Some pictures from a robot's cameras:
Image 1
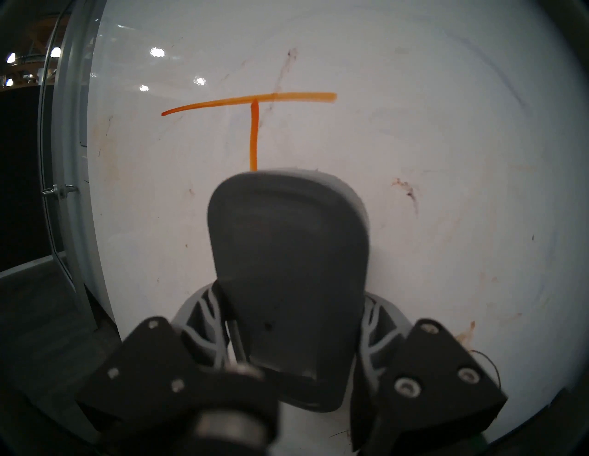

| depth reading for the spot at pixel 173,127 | 14 cm |
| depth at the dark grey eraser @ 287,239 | 7 cm |
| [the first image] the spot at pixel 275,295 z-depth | 8 cm |
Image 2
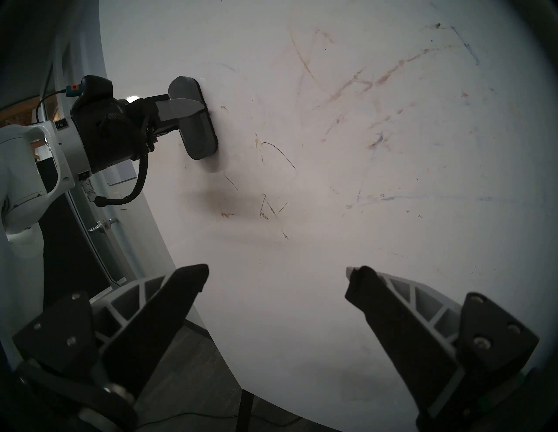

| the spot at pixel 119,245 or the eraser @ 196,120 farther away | The spot at pixel 119,245 |
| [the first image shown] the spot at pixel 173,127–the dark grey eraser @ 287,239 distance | 13 cm |
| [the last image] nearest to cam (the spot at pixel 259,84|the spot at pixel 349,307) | The spot at pixel 259,84 |
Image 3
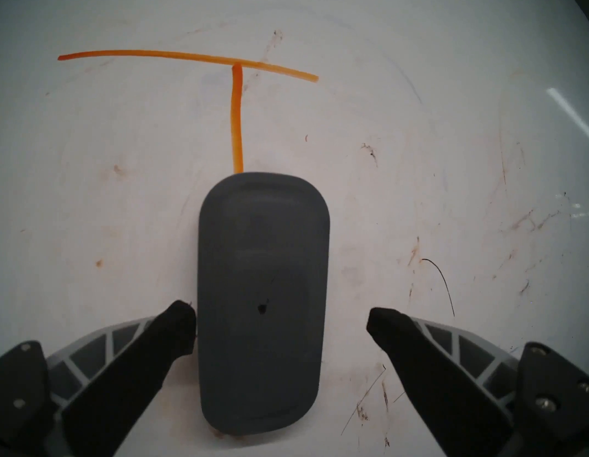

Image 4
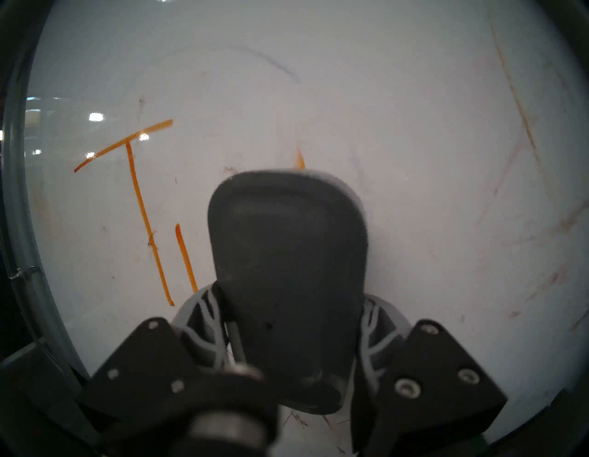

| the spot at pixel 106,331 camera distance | 20 cm |
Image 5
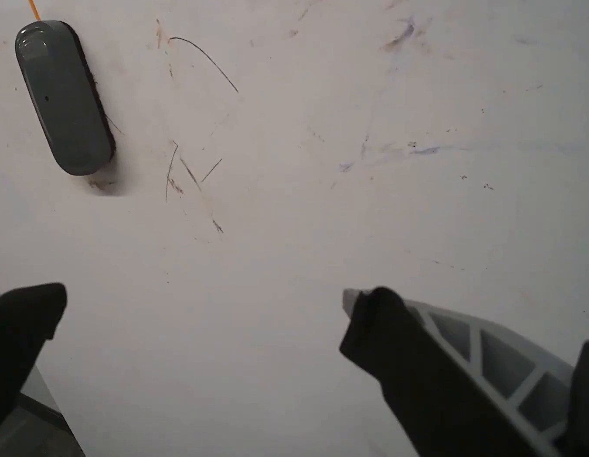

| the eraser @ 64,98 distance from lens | 28 cm |
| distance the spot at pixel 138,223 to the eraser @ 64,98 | 12 cm |
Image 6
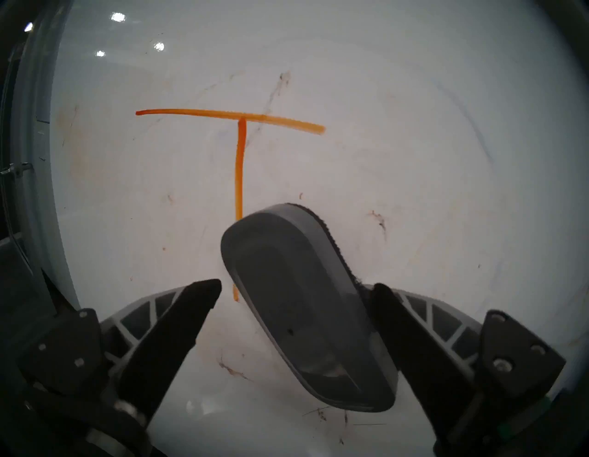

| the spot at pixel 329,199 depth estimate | 11 cm |
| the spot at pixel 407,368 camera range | 7 cm |
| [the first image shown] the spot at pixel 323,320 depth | 8 cm |
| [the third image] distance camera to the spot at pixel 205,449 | 13 cm |
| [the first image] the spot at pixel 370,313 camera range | 9 cm |
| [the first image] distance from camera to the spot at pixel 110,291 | 29 cm |
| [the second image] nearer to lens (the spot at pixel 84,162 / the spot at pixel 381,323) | The spot at pixel 381,323 |
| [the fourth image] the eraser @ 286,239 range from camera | 7 cm |
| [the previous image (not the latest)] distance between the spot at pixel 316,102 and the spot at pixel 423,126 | 6 cm |
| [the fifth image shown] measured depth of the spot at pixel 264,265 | 33 cm |
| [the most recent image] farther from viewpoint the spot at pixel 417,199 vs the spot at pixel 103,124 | The spot at pixel 103,124 |
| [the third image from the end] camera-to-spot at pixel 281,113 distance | 10 cm |
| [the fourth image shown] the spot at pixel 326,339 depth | 8 cm |
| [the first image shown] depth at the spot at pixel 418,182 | 8 cm |
